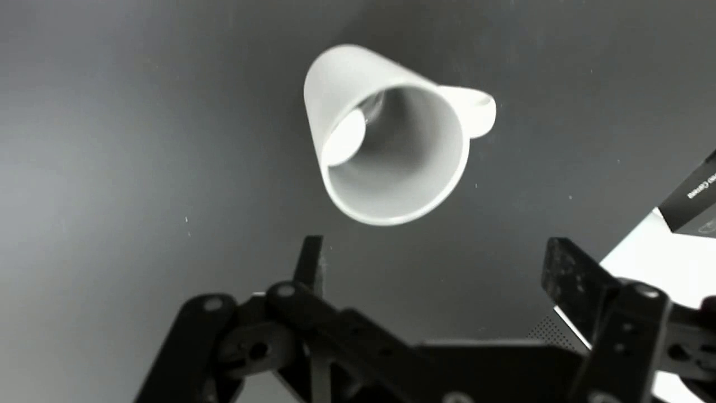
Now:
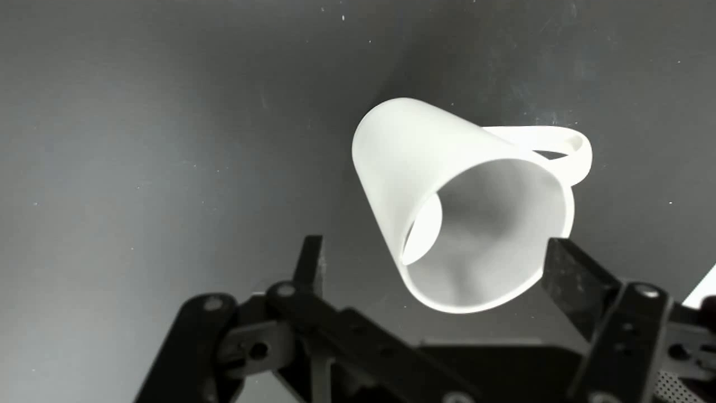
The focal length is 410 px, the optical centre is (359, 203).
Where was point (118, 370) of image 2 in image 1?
[49, 260]
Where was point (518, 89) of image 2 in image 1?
[456, 63]
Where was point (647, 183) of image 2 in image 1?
[556, 173]
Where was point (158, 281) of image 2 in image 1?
[102, 178]
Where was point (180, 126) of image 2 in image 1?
[147, 30]
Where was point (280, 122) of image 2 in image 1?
[241, 47]
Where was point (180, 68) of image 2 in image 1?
out of view
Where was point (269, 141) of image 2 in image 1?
[228, 63]
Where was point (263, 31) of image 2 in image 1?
out of view
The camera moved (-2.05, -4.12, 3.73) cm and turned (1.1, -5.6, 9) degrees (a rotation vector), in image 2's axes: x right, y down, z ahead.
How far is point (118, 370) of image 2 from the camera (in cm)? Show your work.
In image 1: (49, 260)
Lens distortion: small
With the camera's turn undone = (49, 260) rotated by (-1.1, 5.6, -9) degrees = (119, 306)
Parallax in y = 306 - 370 = -64 px
Pixels from centre = 306 - 203 = 103 px
Depth = (focal length · move down - pixels from centre · move ahead) / parallax = (410 · (-4.12) - 103 · 3.73) / (-64) = (-1689.2 - 384.19) / (-64) = -2073.39 / (-64) = 32.4 cm
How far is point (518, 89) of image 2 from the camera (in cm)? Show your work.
In image 1: (456, 63)
Lens distortion: small
With the camera's turn undone = (456, 63) rotated by (-1.1, 5.6, -9) degrees = (475, 51)
Parallax in x = 475 - 518 = -43 px
Pixels from centre = 475 - 359 = 116 px
Depth = (focal length · move right - pixels from centre · move ahead) / parallax = (410 · (-2.05) - 116 · 3.73) / (-43) = (-840.5 - 432.68) / (-43) = -1273.18 / (-43) = 29.6 cm
